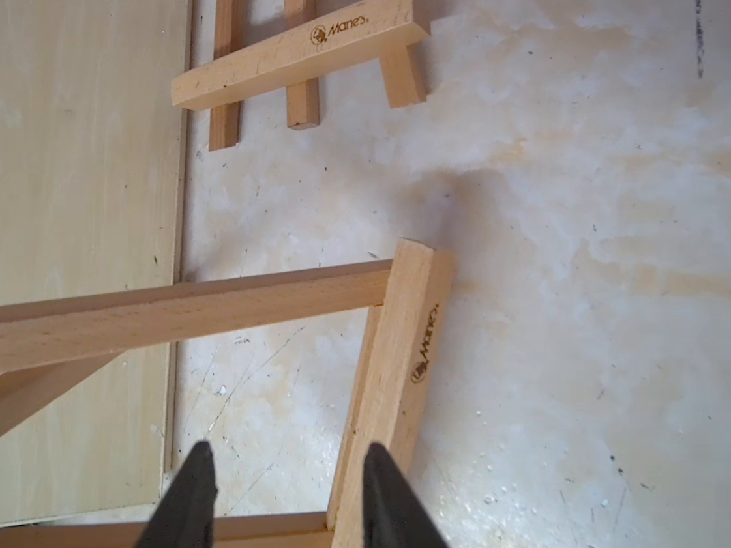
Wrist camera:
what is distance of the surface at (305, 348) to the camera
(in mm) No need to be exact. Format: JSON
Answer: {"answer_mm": 319}
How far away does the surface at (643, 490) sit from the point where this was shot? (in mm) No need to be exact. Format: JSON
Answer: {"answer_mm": 242}
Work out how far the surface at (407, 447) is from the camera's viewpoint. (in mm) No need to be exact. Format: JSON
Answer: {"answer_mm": 237}
